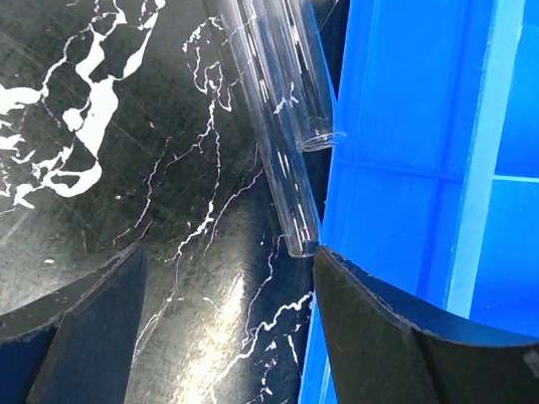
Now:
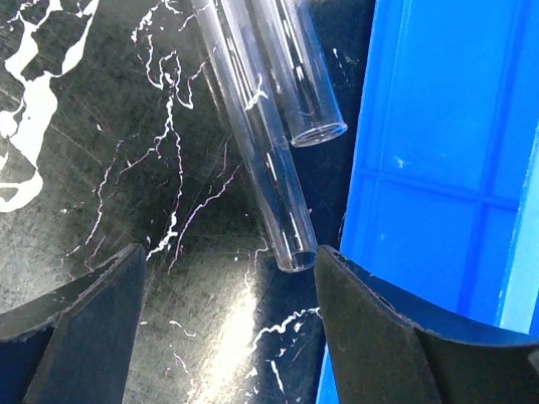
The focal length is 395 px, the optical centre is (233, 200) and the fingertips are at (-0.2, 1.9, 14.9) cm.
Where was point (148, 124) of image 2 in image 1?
[193, 123]
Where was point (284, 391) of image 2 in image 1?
[298, 363]
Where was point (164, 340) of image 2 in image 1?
[198, 315]
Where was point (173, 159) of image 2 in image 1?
[212, 154]
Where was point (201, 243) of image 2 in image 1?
[234, 228]
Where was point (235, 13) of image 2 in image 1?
[266, 33]
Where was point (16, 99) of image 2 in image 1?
[83, 99]
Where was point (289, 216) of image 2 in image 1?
[298, 209]
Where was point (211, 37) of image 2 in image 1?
[247, 51]
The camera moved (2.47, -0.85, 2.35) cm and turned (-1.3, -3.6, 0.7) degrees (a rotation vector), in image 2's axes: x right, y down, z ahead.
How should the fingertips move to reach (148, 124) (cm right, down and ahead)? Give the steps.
Match in image 1: (193, 123)
Lens distortion: small
With the camera's turn undone = (193, 123) rotated by (1.3, 3.6, -0.7) degrees = (217, 114)
Disparity in x = 217 − 148 = 69 px
Pixels from centre = 217 − 233 = -16 px
Depth = (focal length × move right − pixels from centre × move ahead) / disparity = (395 × 2.47 − (-16) × 2.35) / 69 = (975.65 − (-37.6)) / 69 = 1013.25 / 69 = 14.7 cm
Right of the camera = (x − centre x) × depth / focal length = (148 − 233) × 14.7 / 395 = -3.2 cm
Down from the camera = (y − centre y) × depth / focal length = (124 − 200) × 14.7 / 395 = -2.8 cm
Offset = (right, down, depth) − fingertips = (-3.2, -2.8, 14.7) − (-0.2, 1.9, 14.9) = (-3.0, -4.7, -0.2) cm
Is that point where the fingertips would close? no
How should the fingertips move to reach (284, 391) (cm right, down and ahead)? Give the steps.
Match in image 1: (298, 363)
Lens distortion: small
With the camera's turn undone = (298, 363) rotated by (1.3, 3.6, -0.7) degrees = (325, 354)
Disparity in x = 325 − 284 = 41 px
Pixels from centre = 325 − 233 = 92 px
Depth = (focal length × move right − pixels from centre × move ahead) / disparity = (395 × 2.47 − 92 × 2.35) / 41 = (975.65 − 216.2) / 41 = 759.45 / 41 = 18.5 cm
Right of the camera = (x − centre x) × depth / focal length = (284 − 233) × 18.5 / 395 = 2.4 cm
Down from the camera = (y − centre y) × depth / focal length = (391 − 200) × 18.5 / 395 = 8.9 cm
Offset = (right, down, depth) − fingertips = (2.4, 8.9, 18.5) − (-0.2, 1.9, 14.9) = (2.6, 7.0, 3.6) cm
Is that point where the fingertips would close? no
